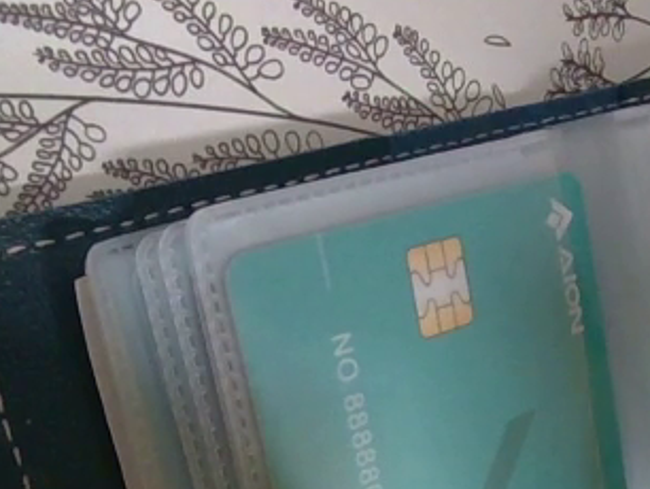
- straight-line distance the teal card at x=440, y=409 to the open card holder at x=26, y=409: 48 millimeters
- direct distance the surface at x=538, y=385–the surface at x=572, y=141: 33 millimeters
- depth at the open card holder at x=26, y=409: 82 millimeters
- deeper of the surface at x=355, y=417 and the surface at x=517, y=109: the surface at x=517, y=109
